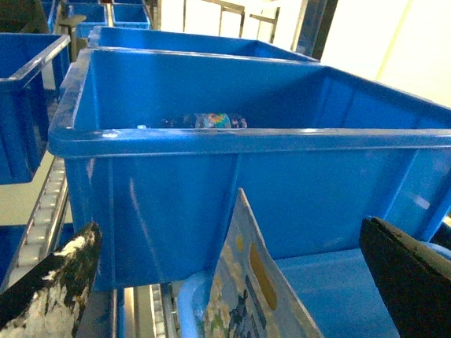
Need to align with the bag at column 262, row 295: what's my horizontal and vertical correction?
2.4 cm right, 9.6 cm down
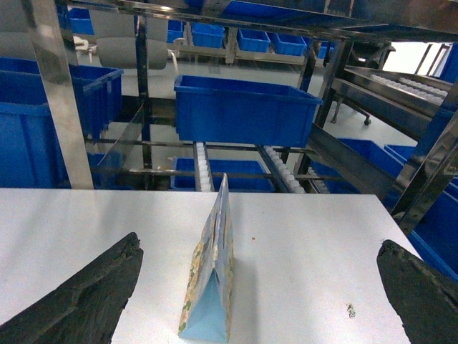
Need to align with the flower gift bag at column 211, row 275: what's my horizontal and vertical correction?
2.9 cm left, 11.8 cm down
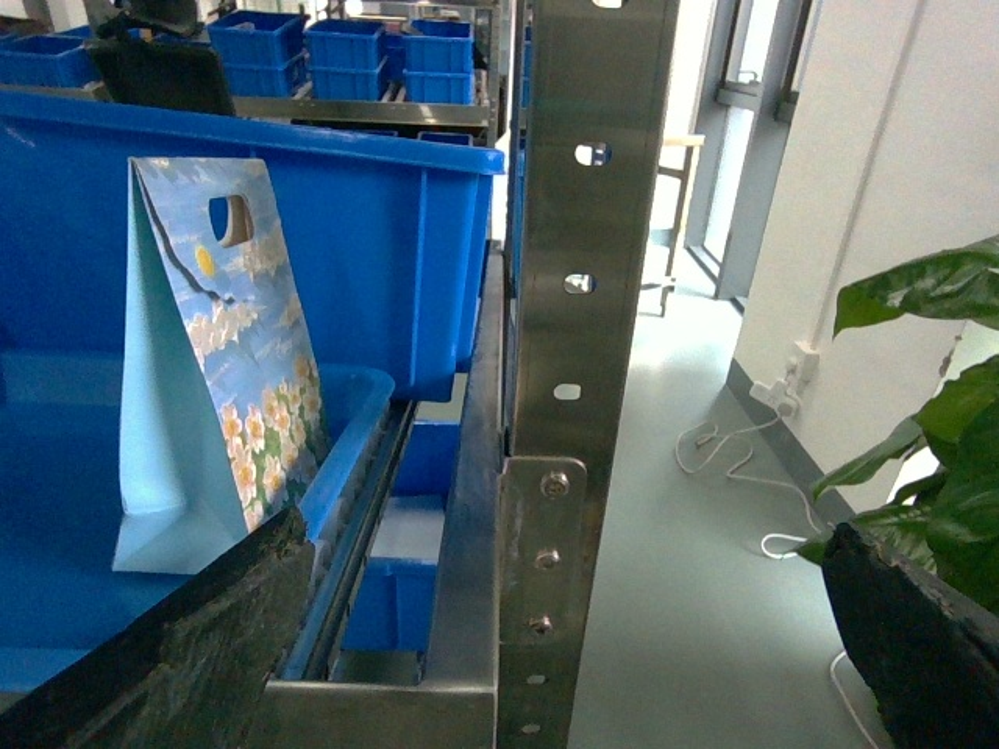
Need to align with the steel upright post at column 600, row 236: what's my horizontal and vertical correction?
2.2 cm right, 0.2 cm up
